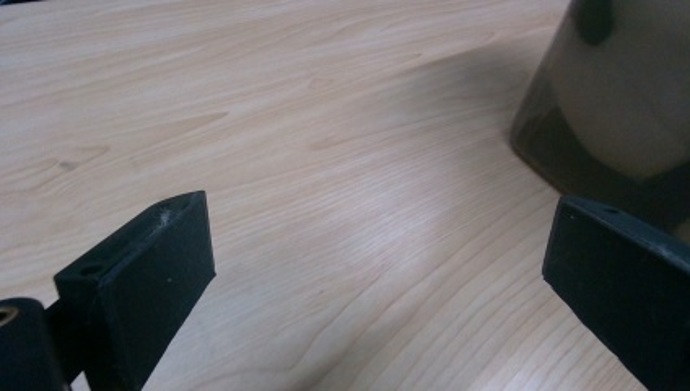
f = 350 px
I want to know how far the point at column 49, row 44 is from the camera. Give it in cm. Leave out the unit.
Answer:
26.0
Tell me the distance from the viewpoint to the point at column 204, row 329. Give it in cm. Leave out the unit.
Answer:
15.2
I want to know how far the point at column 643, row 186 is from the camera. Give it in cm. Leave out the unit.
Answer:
18.0
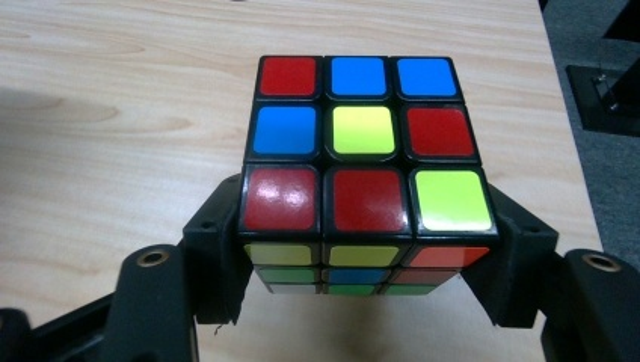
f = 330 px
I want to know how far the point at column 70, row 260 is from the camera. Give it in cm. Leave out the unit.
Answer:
15.3
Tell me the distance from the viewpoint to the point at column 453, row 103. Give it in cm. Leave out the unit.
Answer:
8.0
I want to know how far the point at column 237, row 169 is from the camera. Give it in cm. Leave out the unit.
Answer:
18.0
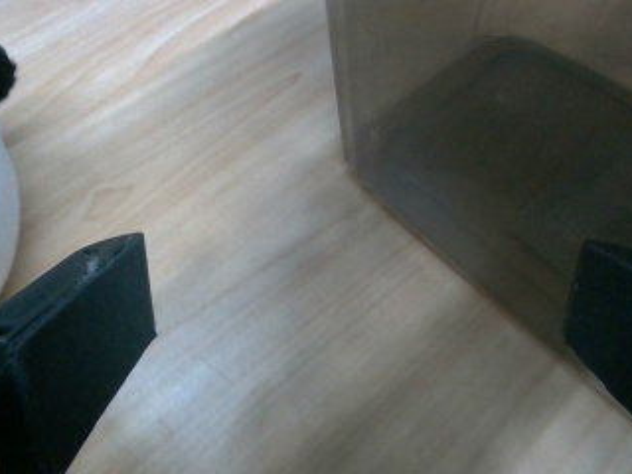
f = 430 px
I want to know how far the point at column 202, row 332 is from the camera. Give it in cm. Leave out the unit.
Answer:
14.4
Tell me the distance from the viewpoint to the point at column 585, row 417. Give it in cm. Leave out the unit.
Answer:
12.7
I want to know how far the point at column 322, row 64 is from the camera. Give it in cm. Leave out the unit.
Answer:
20.4
